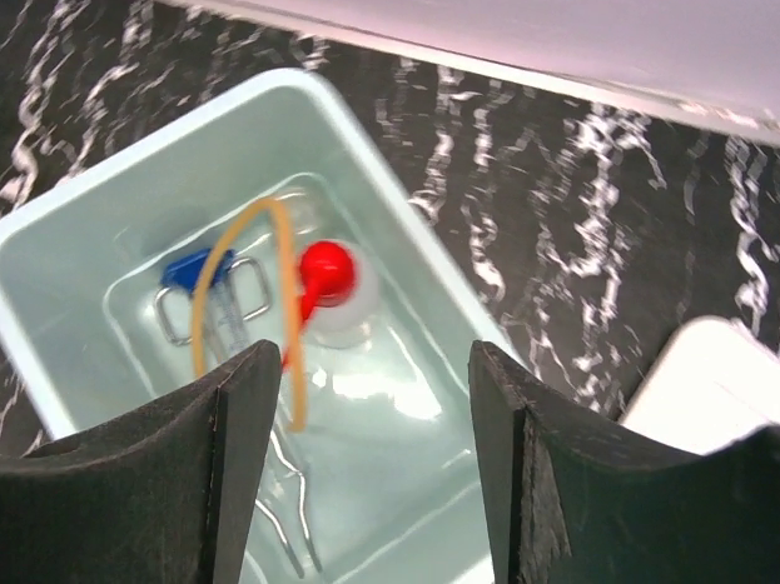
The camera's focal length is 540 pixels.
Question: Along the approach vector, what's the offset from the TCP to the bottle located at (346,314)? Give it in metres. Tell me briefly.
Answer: 0.099m more.

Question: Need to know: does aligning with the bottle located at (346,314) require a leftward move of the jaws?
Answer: yes

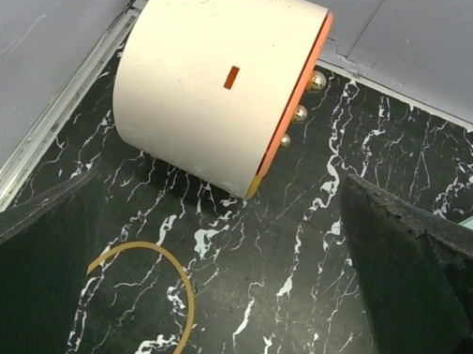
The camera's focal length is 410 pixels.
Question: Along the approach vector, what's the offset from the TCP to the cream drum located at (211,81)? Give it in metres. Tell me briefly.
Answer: 0.197m more.

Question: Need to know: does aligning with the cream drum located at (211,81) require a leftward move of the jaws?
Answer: yes

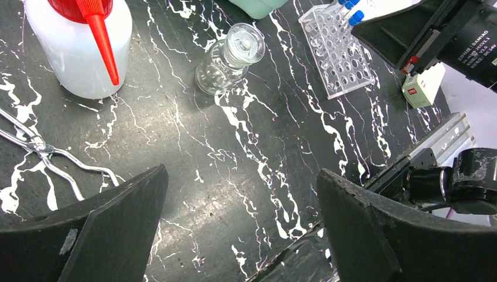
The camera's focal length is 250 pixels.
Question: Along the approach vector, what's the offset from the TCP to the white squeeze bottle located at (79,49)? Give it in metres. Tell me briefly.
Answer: 0.063m more.

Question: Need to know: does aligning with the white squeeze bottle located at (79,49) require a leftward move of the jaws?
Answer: yes

